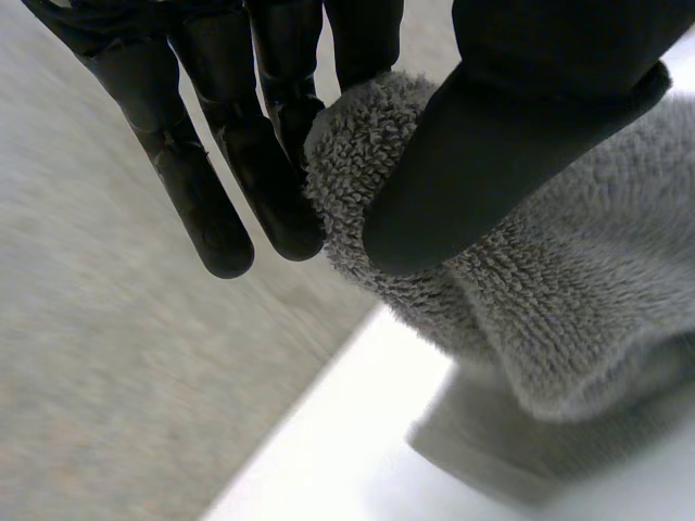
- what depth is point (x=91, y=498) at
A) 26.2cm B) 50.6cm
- B
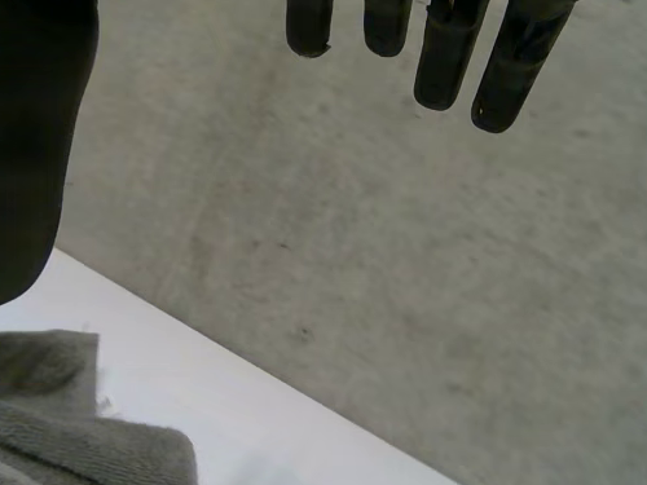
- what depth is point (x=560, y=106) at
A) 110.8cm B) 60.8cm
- B
